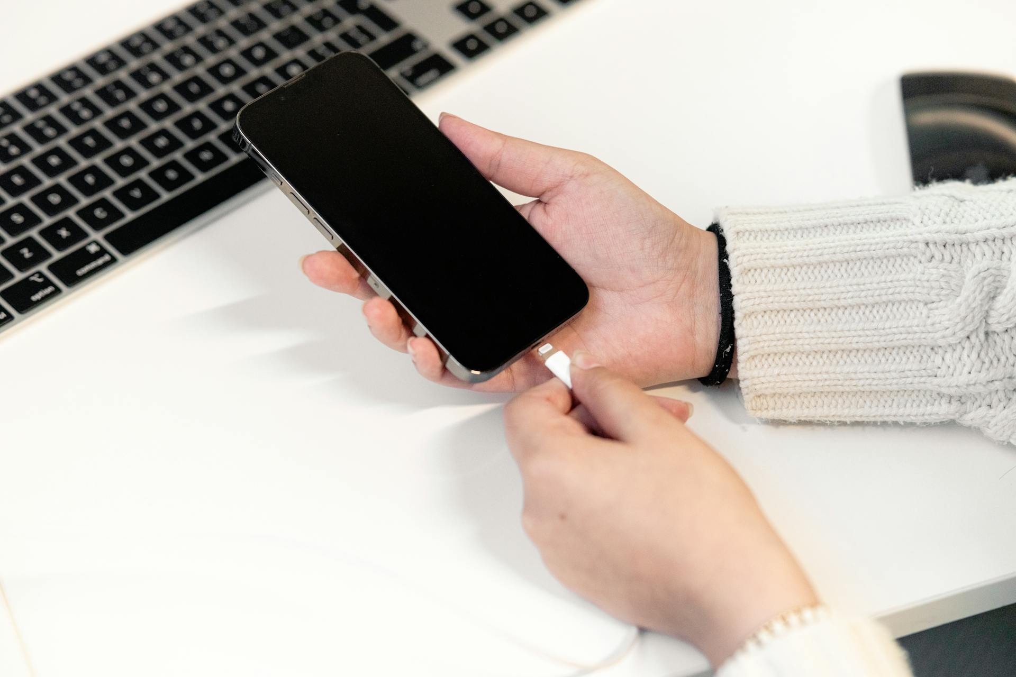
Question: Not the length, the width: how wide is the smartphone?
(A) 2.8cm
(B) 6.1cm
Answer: (B)

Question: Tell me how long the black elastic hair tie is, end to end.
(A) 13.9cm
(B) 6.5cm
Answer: (B)

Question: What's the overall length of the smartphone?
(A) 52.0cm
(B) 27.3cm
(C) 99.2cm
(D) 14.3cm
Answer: (D)

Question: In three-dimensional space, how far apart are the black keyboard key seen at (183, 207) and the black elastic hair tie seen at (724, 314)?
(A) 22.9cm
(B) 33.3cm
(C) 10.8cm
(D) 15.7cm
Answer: (A)

